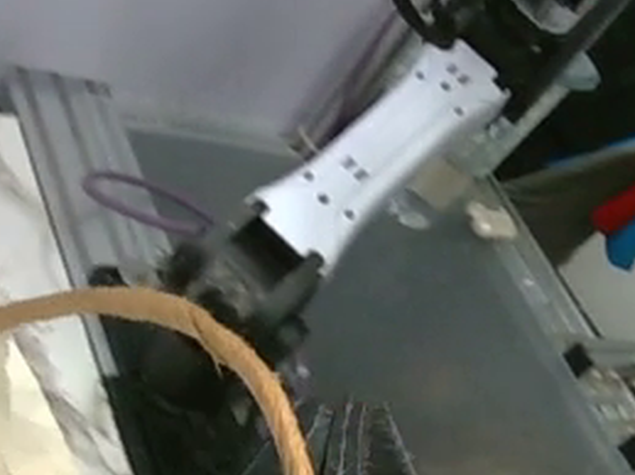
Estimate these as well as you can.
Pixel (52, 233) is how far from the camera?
Depth: 27.2 inches.

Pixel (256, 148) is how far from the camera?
Depth: 35.7 inches.

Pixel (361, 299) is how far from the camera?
Depth: 32.7 inches.

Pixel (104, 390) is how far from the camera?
Depth: 24.2 inches.

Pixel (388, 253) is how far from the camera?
Depth: 35.6 inches.

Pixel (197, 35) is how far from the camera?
Depth: 32.8 inches.

